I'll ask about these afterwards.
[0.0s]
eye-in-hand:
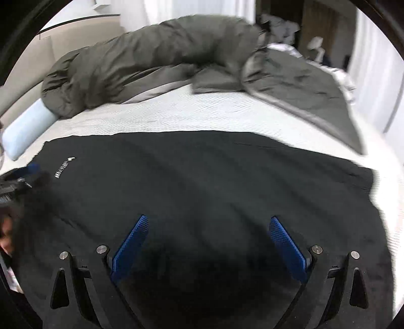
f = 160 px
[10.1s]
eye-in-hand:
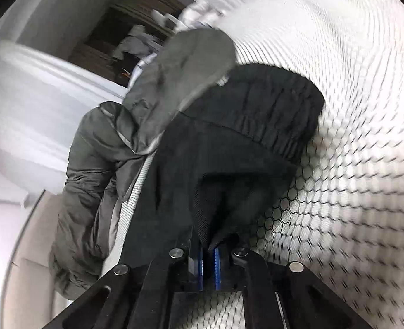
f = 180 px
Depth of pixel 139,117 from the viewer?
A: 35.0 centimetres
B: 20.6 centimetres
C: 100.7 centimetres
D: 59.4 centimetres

D

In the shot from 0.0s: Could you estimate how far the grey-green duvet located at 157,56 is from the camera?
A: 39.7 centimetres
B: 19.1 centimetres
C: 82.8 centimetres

A

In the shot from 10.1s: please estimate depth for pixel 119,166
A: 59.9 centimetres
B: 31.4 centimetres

A

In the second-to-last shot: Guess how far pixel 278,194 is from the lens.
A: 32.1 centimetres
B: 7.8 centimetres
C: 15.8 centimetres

C

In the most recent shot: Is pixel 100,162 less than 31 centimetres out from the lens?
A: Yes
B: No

B

